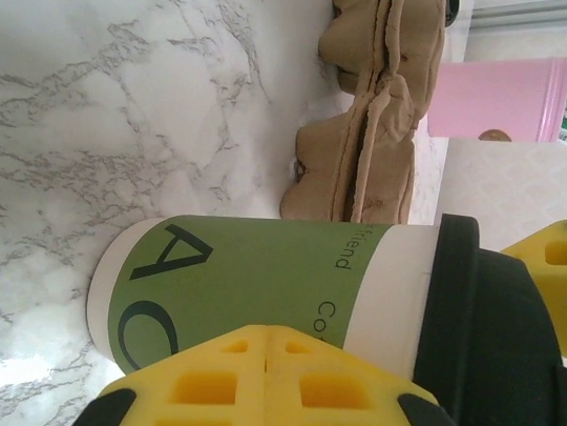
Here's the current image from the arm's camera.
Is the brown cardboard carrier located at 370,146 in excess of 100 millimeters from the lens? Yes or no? yes
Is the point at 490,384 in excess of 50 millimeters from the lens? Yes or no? yes
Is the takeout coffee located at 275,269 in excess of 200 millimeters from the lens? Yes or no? no
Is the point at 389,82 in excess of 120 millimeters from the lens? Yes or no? yes
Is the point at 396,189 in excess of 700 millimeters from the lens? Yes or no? no
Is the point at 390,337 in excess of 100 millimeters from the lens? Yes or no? no
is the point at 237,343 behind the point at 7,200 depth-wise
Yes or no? no
